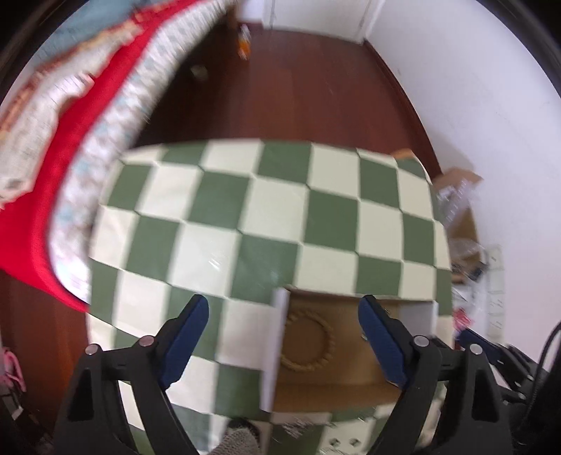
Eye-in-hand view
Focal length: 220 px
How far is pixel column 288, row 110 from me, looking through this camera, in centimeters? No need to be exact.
Pixel column 288, row 110 has a depth from the camera of 92 cm.
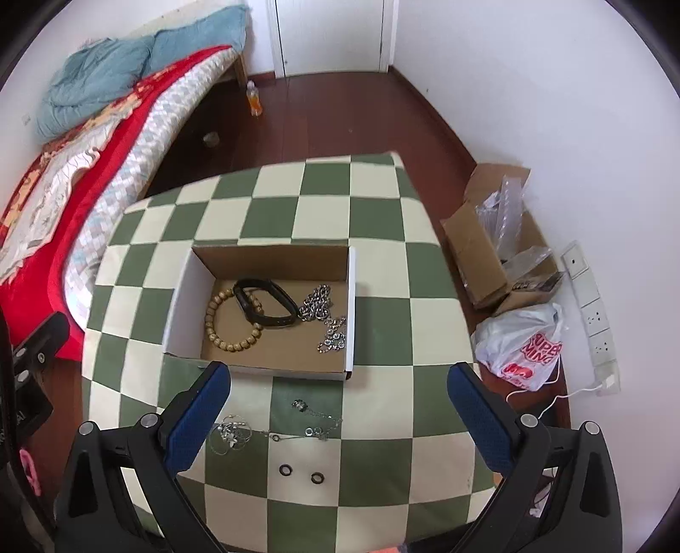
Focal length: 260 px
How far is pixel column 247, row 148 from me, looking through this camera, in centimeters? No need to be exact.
Pixel column 247, row 148 has a depth from the camera of 115 cm.
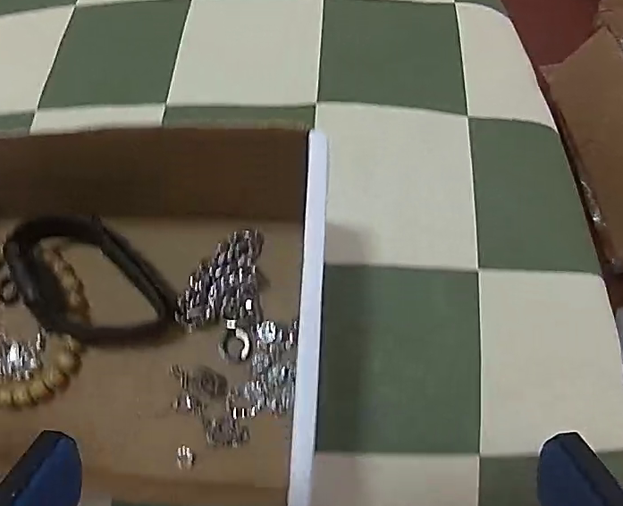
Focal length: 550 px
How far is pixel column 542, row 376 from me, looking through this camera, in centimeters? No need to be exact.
Pixel column 542, row 376 has a depth from the camera of 22 cm.
